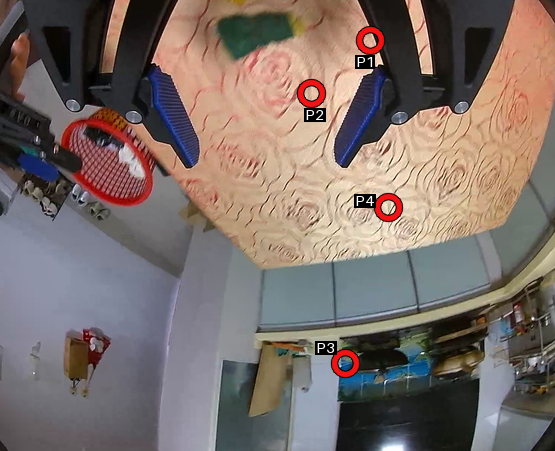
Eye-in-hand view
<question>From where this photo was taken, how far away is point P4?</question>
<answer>It's roughly 354 mm from the lens.</answer>
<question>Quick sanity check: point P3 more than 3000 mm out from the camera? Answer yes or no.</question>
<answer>No</answer>
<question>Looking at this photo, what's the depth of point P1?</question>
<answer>It's 154 mm away.</answer>
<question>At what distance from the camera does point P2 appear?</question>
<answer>That's 213 mm.</answer>
